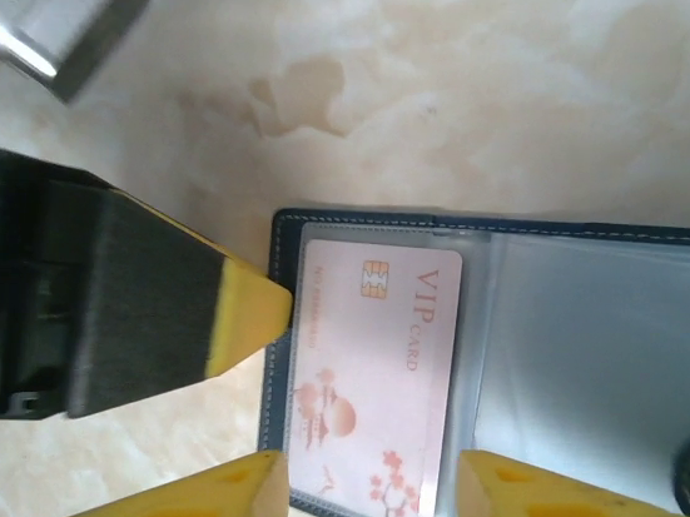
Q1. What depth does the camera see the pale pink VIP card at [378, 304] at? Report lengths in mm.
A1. 162 mm

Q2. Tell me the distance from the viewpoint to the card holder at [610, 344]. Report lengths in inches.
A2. 5.2 in

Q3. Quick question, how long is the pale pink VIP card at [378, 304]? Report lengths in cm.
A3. 9.3 cm

